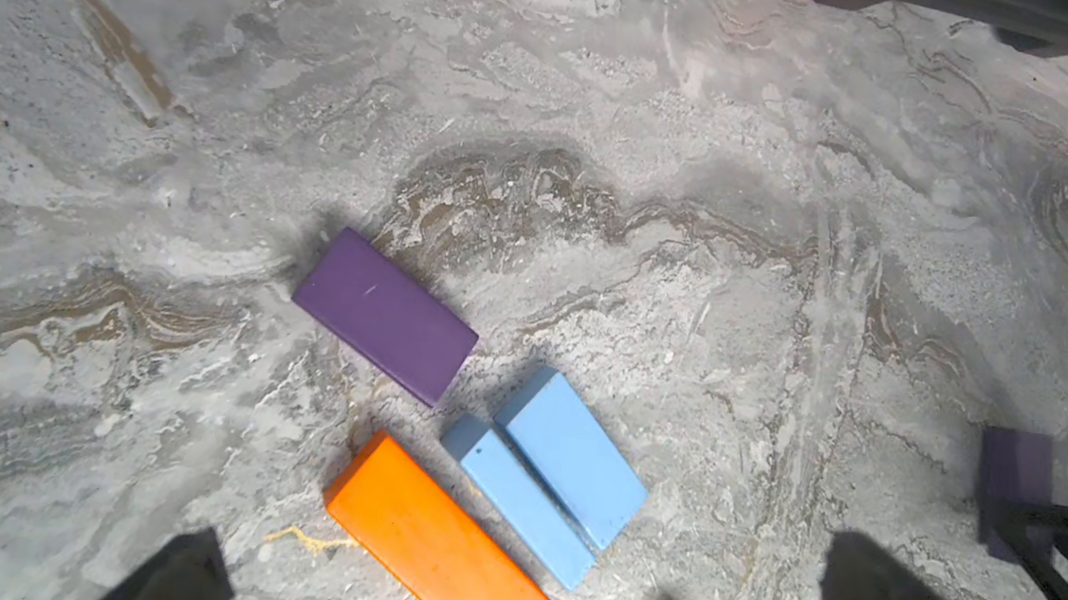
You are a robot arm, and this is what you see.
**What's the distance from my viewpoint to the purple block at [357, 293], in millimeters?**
about 214 millimeters

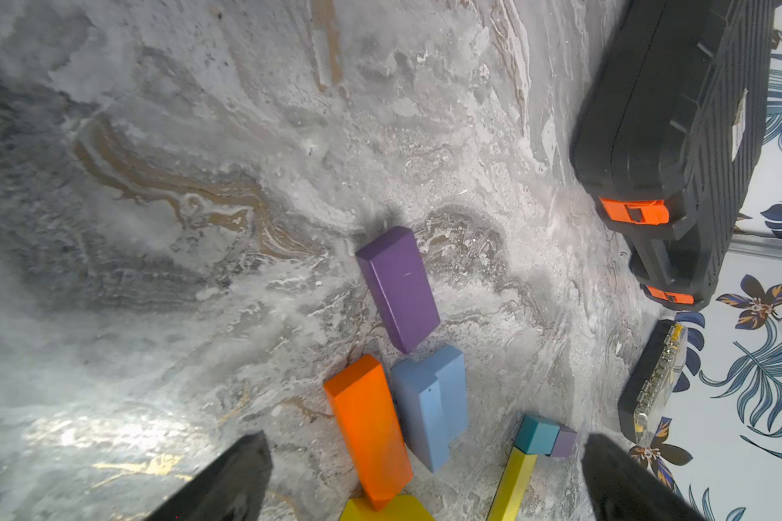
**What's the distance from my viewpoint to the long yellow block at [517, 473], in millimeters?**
about 316 millimeters

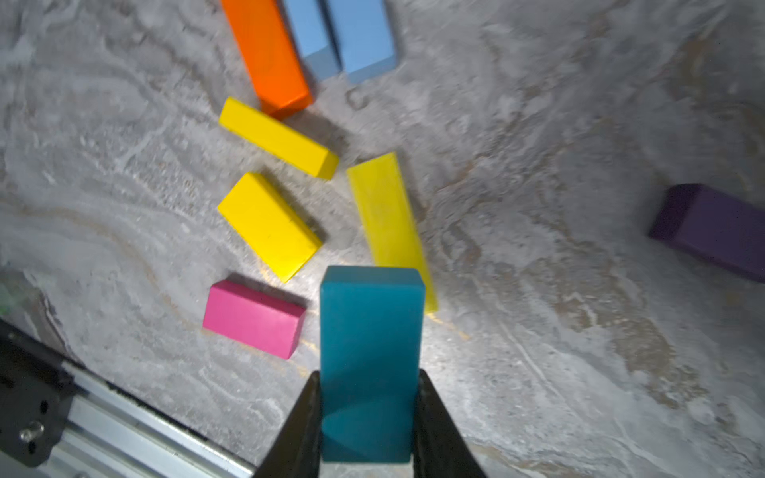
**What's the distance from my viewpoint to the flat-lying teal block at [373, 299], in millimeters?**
about 77 millimeters

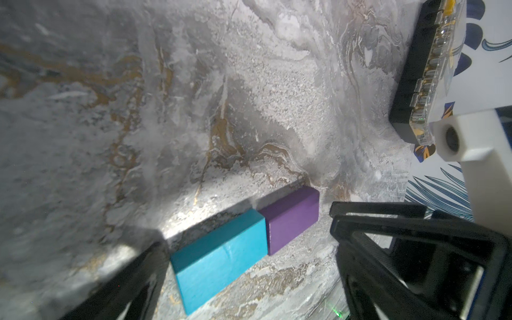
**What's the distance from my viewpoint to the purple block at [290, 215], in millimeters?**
about 136 millimeters

